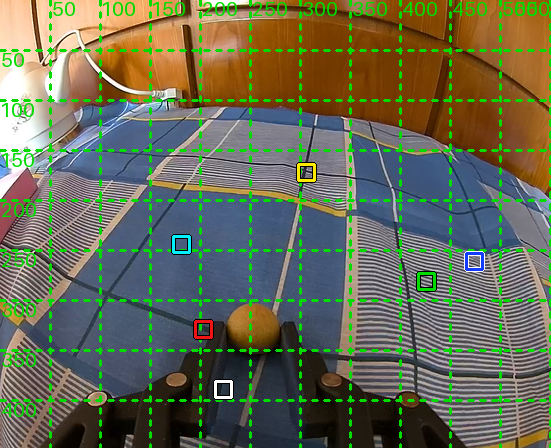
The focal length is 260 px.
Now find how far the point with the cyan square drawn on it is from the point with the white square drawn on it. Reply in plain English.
Straight line: 9 centimetres.
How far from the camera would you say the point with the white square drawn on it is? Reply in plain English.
Maybe 10 centimetres.
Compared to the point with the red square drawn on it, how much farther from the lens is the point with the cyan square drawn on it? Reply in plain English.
by 4 centimetres
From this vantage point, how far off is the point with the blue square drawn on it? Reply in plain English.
It's 17 centimetres away.
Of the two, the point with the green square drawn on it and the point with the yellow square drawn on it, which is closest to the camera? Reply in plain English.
That's the point with the green square drawn on it.
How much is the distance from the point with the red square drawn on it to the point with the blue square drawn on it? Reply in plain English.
20 centimetres
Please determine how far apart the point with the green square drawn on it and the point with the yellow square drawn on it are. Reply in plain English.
It's about 13 centimetres.
